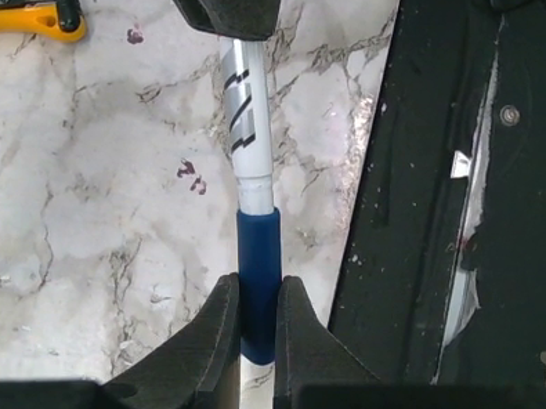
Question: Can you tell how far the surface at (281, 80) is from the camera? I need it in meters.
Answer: 0.305

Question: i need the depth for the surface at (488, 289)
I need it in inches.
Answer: 11.6

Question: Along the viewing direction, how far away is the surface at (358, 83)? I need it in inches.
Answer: 12.2

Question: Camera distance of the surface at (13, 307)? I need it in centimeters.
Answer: 27.1

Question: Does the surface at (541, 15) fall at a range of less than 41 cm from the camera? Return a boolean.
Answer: true

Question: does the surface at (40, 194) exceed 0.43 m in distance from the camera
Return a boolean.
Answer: false

